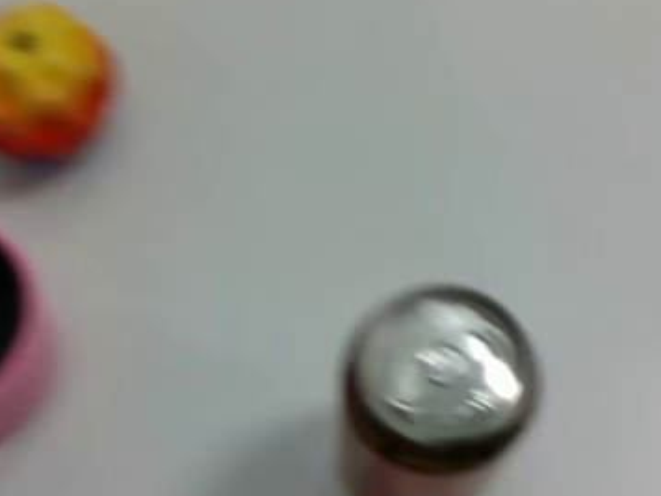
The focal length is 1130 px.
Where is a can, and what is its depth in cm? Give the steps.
Pixel: (440, 372)
Endpoints: (344, 407), (533, 407)
Span in pixels = 533 - 344 = 189 px
Real span ≈ 5.9 cm
Distance = focal length · real span / span in pixels = 1130 · 5.9 / 189 = 35.3 cm
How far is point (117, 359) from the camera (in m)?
0.467
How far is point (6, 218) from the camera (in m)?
0.502
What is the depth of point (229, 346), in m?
0.467
